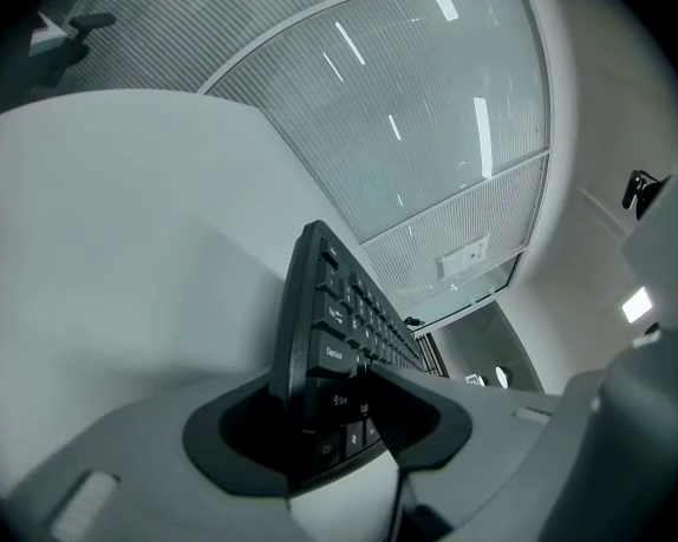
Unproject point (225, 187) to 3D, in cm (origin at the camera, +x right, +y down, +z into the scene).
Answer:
(-12.0, -9.1, 16.1)

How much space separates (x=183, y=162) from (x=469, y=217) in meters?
1.474

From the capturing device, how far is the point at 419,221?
106.5 cm

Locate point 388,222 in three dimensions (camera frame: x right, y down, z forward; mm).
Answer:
(293, -290, 1038)

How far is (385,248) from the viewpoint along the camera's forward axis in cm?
118.7

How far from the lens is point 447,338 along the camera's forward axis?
3739 mm

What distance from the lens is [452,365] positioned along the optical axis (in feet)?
11.448

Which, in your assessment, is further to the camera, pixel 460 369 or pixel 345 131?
pixel 460 369

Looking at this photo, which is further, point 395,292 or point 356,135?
point 395,292

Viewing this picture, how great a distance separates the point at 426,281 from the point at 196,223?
1.735 meters

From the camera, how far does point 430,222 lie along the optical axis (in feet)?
3.566

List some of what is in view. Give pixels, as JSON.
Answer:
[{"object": "keyboard", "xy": [343, 322]}]

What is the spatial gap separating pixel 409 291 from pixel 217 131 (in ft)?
5.626

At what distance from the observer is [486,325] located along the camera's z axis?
3164 mm

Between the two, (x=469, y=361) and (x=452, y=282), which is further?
(x=469, y=361)

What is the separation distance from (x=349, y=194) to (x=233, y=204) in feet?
2.615

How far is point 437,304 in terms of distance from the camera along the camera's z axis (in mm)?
1960

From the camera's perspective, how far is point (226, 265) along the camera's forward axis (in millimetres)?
127
